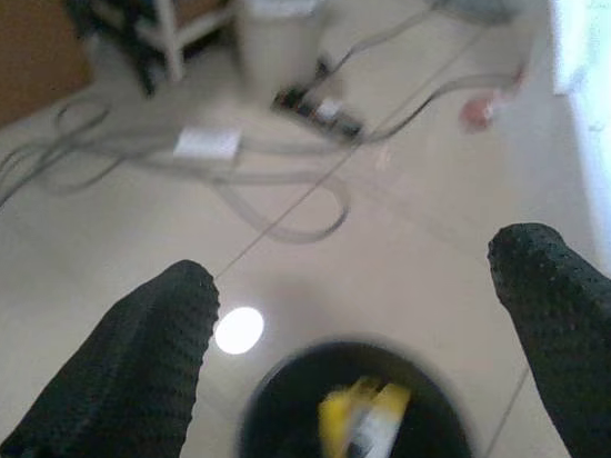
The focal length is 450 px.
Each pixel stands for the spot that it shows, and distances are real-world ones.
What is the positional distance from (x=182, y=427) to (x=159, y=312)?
24 millimetres

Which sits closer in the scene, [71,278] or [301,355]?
[301,355]

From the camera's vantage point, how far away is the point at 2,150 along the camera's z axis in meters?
1.021

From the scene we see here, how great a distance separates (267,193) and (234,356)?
0.373 m

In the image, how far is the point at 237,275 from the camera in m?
0.883

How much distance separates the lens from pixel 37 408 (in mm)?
62

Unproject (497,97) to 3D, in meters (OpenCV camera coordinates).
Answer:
(0.542, -0.372, 1.262)

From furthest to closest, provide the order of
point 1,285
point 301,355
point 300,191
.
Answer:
1. point 300,191
2. point 1,285
3. point 301,355

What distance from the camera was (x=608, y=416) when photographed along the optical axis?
64 millimetres

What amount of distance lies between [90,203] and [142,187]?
0.358 ft

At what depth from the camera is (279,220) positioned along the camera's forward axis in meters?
0.968

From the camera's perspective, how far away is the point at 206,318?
0.097 meters

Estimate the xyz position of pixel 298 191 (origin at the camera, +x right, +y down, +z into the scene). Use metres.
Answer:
(-0.016, -0.084, 1.018)

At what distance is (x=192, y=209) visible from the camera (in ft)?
3.170

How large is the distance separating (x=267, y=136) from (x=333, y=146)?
16.6 centimetres

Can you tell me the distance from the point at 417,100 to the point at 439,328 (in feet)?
2.244

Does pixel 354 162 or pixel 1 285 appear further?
pixel 354 162

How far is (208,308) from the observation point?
0.320 ft

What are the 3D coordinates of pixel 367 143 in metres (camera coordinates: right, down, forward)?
(0.155, -0.213, 1.131)

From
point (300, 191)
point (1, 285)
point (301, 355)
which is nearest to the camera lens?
point (301, 355)

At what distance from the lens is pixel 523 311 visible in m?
0.088

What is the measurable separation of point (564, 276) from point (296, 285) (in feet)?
2.672
